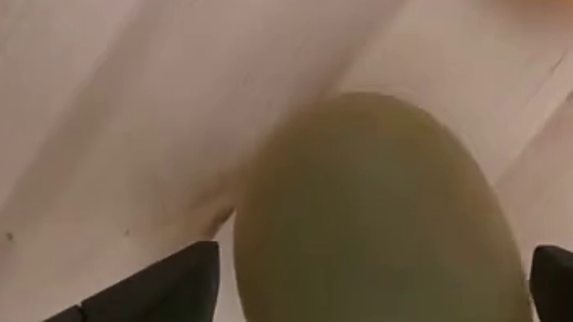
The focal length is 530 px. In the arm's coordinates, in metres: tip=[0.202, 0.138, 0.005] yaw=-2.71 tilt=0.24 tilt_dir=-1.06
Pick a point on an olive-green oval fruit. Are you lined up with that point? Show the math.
Olive-green oval fruit: at (381, 269)
Spot straight below the gripper: (385, 262)
Error right in the image ≈ -0.001 m
Error up in the image ≈ 0.004 m
Image right, in the arm's axes = (cos(yaw), sin(yaw)) = (cos(-2.71), sin(-2.71)) = (-0.908, -0.418)
Image up, in the arm's axes = (-sin(yaw), cos(yaw)) = (0.418, -0.908)
Move = error right × image right + error up × image up = -0.001 × (-0.908, -0.418) + 0.004 × (0.418, -0.908) = (0.003, -0.003) m
Target = tip + move = (0.202, 0.138) + (0.003, -0.003) = (0.205, 0.135) m
Length of the move = √(0.003² + (-0.003)²) = 0.004 m
Lined up (within 0.02 m)? 0.004 < 0.02, so yes
